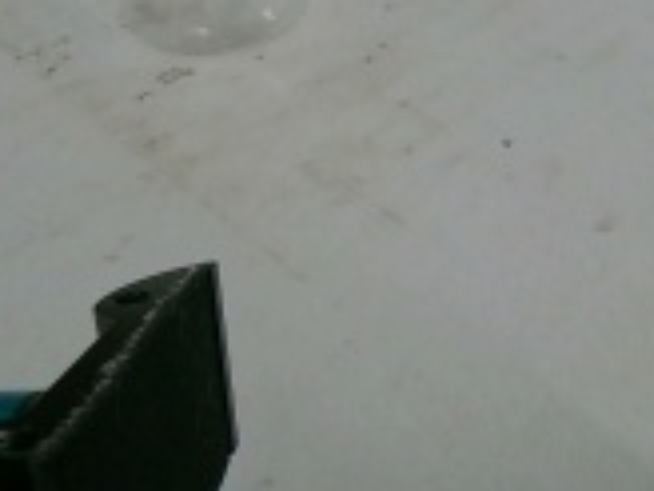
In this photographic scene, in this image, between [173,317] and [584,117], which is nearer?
[173,317]

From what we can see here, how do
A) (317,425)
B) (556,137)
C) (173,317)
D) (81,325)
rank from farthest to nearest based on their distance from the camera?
(556,137), (81,325), (317,425), (173,317)

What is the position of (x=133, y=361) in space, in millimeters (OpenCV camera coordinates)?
(-17, 10, 80)

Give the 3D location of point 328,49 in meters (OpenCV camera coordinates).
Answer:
(0.001, -0.048, 0.218)

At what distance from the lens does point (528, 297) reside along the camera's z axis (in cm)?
15.4

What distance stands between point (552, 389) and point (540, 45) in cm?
10.4

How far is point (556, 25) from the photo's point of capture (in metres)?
0.216

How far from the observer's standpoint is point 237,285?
0.165 meters

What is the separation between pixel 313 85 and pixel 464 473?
0.356 ft

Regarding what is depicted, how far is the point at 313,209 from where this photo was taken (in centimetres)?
17.7

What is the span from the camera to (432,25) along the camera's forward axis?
0.222 meters

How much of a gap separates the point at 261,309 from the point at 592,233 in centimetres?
6.4

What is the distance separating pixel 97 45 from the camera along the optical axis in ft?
0.756

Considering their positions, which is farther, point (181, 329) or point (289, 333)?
point (289, 333)

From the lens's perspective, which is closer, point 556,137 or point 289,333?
point 289,333

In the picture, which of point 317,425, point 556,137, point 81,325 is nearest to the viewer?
point 317,425

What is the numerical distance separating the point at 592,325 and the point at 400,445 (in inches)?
1.59

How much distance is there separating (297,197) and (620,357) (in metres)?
0.073

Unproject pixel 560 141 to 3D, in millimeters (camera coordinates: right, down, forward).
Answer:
(51, -23, 184)

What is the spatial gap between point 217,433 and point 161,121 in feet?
0.394

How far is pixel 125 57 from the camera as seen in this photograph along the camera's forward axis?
225mm

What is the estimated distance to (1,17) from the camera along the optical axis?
0.803 feet

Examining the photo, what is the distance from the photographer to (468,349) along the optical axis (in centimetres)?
14.7
